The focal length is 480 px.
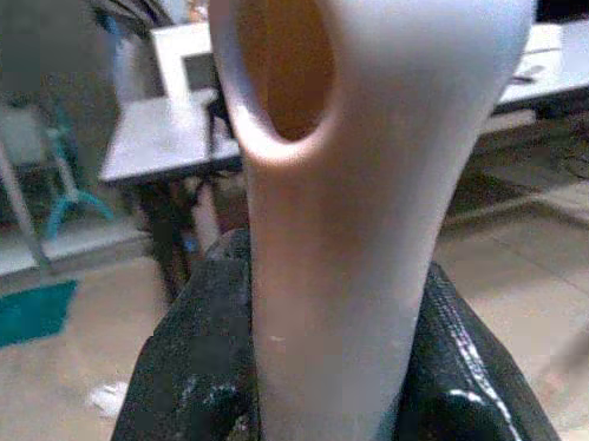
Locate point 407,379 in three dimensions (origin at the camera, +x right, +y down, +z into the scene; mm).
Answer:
(14, 20, 63)

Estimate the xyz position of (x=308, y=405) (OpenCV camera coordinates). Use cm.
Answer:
(0.2, 2.4, 6.4)

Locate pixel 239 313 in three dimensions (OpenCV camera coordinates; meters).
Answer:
(-0.007, 0.012, 0.063)

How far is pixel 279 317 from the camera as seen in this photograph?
6.3 centimetres

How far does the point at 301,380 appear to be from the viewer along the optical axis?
63 mm

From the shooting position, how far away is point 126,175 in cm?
81.5

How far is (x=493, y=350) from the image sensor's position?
0.209 ft

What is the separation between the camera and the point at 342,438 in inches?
2.58

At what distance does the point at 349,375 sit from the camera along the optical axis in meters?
0.062

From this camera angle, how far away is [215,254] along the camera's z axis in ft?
0.239

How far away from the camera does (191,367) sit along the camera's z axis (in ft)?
0.190

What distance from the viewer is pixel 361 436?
2.60 inches
